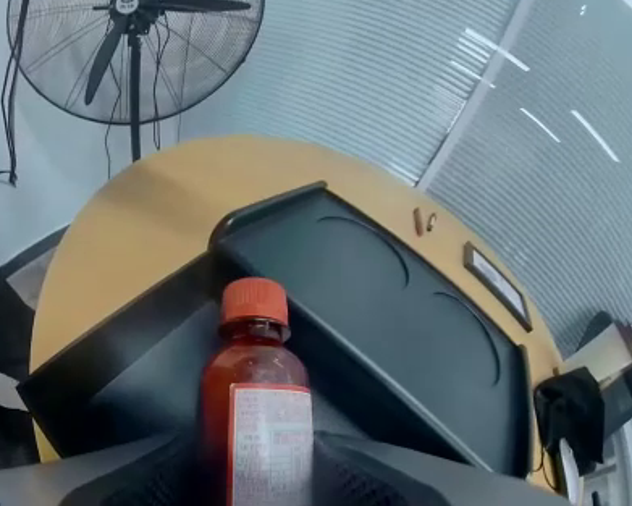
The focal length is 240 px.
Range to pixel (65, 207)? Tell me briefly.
About 0.727 m from the camera.
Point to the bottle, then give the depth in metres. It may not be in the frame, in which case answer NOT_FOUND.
(256, 421), 0.060 m
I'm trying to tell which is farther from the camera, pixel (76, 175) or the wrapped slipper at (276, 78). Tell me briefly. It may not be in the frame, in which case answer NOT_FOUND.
NOT_FOUND
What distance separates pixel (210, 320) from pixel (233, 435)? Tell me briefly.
Best guess: 0.111 m.
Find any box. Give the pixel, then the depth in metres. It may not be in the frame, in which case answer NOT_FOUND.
(115, 362), 0.094 m
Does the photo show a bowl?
No.
